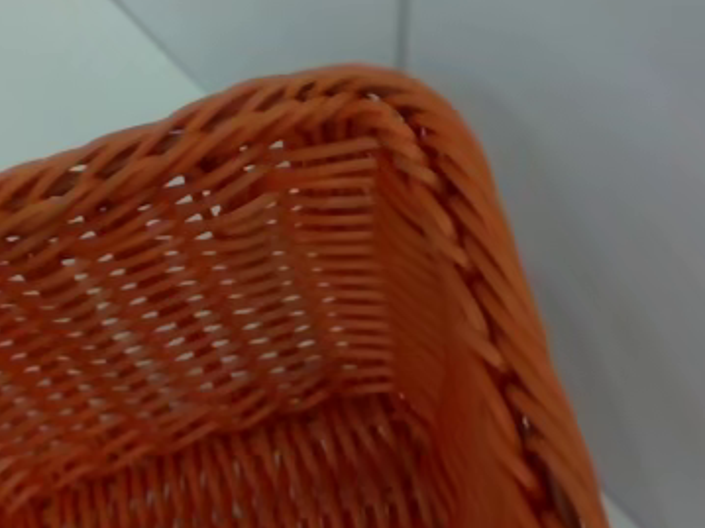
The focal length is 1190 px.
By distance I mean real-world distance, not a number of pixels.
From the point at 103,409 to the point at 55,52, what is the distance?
16.8 cm

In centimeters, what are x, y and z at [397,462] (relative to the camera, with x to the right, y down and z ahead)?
(1.3, 5.7, 33.9)

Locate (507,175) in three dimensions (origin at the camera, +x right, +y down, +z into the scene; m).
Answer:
(0.038, -0.022, 0.296)

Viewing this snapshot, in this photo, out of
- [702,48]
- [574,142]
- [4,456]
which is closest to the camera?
[702,48]

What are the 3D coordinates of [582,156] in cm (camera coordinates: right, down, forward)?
(5.0, -2.4, 26.5)

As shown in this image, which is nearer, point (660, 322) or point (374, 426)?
point (660, 322)

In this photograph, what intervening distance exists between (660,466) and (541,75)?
0.365 ft

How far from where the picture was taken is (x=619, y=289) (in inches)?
11.07

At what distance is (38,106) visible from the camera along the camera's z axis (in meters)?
0.43

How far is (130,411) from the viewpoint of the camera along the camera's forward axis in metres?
0.34

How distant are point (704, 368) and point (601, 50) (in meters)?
0.08

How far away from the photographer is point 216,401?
342mm

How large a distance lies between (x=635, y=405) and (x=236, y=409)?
113 millimetres

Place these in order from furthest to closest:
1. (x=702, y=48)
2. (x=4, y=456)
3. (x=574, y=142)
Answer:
(x=4, y=456)
(x=574, y=142)
(x=702, y=48)

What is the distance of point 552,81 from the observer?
0.26 metres

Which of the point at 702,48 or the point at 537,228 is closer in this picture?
the point at 702,48

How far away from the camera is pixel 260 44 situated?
37.9cm

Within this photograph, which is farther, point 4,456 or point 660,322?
point 4,456

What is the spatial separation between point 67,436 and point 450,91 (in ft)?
0.48

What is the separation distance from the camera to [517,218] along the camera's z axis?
0.30 metres

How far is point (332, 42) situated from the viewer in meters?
0.34

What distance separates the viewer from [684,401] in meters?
0.28

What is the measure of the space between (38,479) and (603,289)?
170 millimetres
